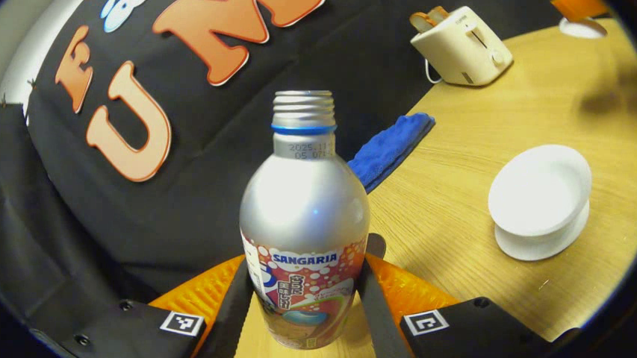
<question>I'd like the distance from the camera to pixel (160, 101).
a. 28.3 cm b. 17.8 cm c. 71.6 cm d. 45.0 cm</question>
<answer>d.</answer>
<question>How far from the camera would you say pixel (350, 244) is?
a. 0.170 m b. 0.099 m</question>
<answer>b.</answer>
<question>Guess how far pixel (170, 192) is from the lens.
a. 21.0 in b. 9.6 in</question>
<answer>a.</answer>
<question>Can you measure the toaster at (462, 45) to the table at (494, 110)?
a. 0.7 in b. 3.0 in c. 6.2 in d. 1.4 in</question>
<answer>c.</answer>
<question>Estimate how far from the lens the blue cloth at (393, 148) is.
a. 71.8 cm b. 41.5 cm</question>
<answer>b.</answer>
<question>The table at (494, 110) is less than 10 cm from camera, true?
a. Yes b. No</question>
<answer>b.</answer>
